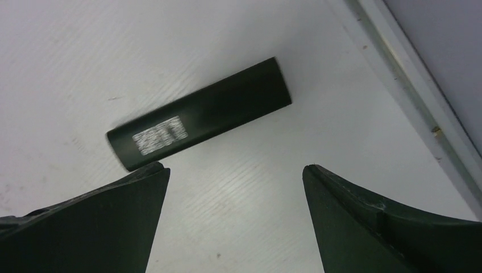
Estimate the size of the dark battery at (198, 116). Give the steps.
Actual size: about 14.8 cm
Edge pixels: (115, 153), (283, 80)
Size in the image = sqrt((283 - 115)^2 + (153 - 80)^2) = 183 px
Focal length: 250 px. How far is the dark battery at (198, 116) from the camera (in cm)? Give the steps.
Depth = focal length * actual size / size in the image = 250 * 14.8 / 183 = 20.2 cm
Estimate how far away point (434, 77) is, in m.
0.210
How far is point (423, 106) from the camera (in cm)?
21.1
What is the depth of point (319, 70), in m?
0.200
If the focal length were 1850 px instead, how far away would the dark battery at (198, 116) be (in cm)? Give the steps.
Depth = focal length * actual size / size in the image = 1850 * 14.8 / 183 = 149.6 cm
